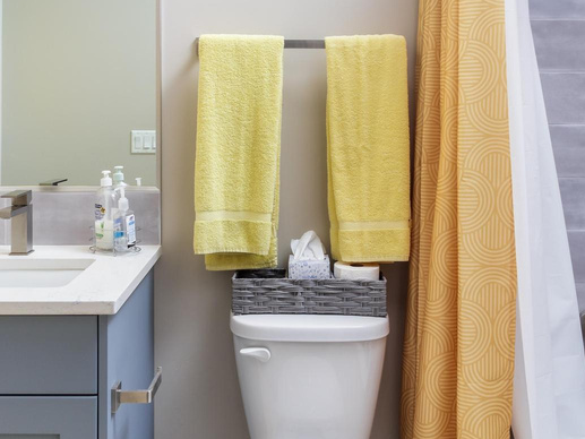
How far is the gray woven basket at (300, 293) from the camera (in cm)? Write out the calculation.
Opposite edges: (231, 291), (386, 293)
Physical span ≈ 37.5 cm
Span in pixels = √((386 − 231)² + (293 − 291)²) = 155 px
Focal length ≈ 610 px
Distance = focal length × physical span / span in pixels = 610 × 37.5 / 155 = 147.6 cm
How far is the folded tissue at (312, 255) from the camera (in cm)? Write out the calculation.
Opposite edges: (309, 230), (309, 280)
Physical span ≈ 12.4 cm
Span in pixels = 280 − 230 = 50 px
Distance = focal length × physical span / span in pixels = 610 × 12.4 / 50 = 151.3 cm
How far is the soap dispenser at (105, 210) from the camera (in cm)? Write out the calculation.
Opposite edges: (105, 169), (103, 251)
Physical span ≈ 20.8 cm
Span in pixels = √((105 − 103)² + (251 − 169)²) = 82 px
Distance = focal length × physical span / span in pixels = 610 × 20.8 / 82 = 154.7 cm
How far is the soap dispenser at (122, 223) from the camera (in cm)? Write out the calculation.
Opposite edges: (122, 184), (124, 253)
Physical span ≈ 17.5 cm
Span in pixels = √((124 − 122)² + (253 − 184)²) = 69 px
Distance = focal length × physical span / span in pixels = 610 × 17.5 / 69 = 154.7 cm
